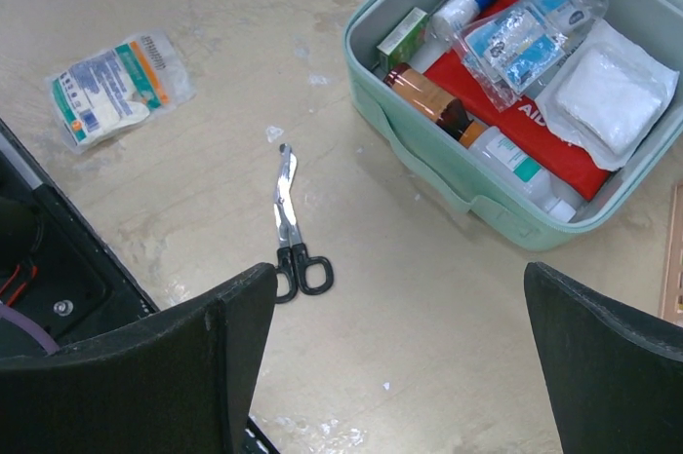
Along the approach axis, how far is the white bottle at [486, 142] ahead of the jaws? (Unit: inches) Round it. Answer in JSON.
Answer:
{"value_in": 7}
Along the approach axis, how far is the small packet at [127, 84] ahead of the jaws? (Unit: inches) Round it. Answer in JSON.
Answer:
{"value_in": 11}
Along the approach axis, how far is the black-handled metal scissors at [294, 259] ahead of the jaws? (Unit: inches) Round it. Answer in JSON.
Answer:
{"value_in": 5}
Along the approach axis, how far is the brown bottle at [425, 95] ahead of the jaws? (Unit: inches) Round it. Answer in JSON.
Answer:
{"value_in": 9}
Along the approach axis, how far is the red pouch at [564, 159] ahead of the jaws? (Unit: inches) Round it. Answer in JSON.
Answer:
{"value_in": 8}
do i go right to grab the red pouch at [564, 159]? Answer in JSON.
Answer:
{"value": true}
